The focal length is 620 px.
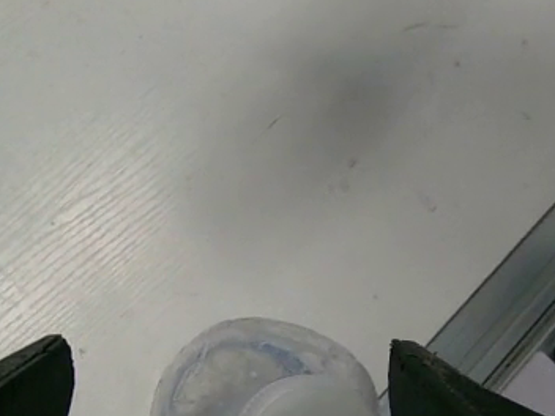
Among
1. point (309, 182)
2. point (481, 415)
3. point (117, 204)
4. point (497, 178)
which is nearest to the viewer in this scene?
point (481, 415)

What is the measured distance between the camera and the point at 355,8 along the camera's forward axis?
0.41 meters

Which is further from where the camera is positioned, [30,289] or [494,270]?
[494,270]

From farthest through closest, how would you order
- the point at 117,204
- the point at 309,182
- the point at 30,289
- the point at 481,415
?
the point at 309,182, the point at 117,204, the point at 30,289, the point at 481,415

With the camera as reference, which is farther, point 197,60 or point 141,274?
point 197,60

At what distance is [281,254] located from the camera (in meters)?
0.36

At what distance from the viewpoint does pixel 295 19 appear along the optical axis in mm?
398

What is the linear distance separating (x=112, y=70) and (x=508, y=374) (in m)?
0.29

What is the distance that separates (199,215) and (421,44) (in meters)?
0.18

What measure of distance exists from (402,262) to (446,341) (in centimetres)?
5.3

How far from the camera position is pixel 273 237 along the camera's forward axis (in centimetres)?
35.8

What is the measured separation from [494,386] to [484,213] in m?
0.10

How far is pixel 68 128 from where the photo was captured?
0.35 meters

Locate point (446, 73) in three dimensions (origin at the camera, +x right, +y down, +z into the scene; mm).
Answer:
(107, -84, 409)

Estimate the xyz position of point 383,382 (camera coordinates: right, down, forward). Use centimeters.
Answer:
(6.1, 9.9, 34.7)

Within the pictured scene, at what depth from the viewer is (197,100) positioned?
37.1cm

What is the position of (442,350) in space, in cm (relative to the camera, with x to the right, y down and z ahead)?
(9.6, 8.3, 35.7)

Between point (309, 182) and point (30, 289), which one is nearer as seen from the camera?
point (30, 289)

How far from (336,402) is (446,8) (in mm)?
360

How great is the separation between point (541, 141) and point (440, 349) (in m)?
0.15

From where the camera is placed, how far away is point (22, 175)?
33.9 centimetres

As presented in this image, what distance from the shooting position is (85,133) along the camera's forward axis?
1.156 ft

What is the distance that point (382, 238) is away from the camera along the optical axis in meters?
0.37
